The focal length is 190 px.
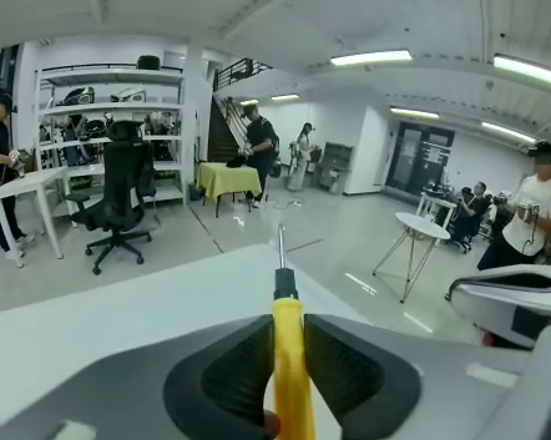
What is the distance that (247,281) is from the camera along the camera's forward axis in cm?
37.8

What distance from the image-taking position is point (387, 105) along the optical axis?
4.374m

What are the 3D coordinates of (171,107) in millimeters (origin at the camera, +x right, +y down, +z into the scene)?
(-1461, -1557, 2243)

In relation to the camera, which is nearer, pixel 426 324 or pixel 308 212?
pixel 426 324

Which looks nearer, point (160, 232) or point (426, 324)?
point (426, 324)

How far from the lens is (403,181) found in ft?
18.492

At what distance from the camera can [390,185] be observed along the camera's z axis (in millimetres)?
5990

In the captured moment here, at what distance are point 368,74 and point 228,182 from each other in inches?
148.31

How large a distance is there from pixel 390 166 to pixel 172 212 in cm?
671.3

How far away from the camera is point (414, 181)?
5367 millimetres

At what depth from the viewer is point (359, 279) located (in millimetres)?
1686

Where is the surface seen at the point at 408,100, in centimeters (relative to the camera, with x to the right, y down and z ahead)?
(338.5, -317.0, 374.0)

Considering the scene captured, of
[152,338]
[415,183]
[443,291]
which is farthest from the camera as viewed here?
[415,183]

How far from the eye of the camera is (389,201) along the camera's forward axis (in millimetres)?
5052

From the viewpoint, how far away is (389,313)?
1310mm

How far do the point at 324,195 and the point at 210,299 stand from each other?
4.432m

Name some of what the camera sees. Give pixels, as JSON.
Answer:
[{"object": "yellow handle", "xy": [291, 398]}]

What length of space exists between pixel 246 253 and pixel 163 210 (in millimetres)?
2617
